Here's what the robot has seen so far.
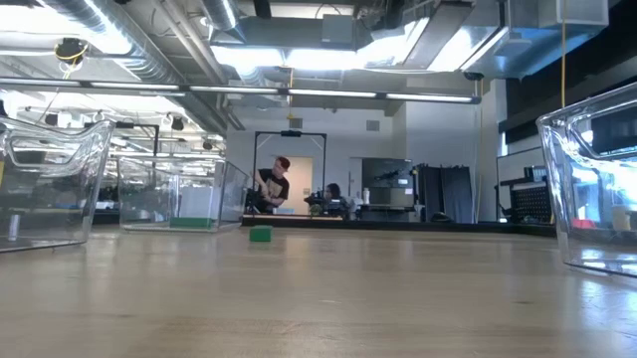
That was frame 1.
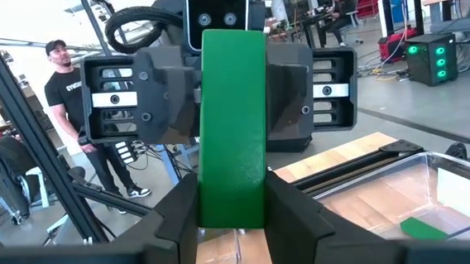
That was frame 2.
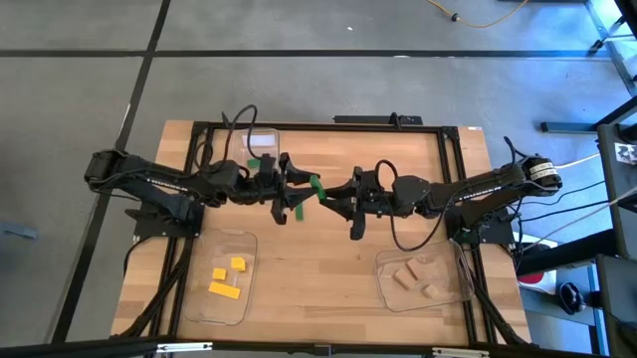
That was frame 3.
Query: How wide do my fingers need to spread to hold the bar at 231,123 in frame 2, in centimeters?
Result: Looks like 2.3 centimeters.
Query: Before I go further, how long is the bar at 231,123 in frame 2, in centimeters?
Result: It measures roughly 7.0 centimeters.
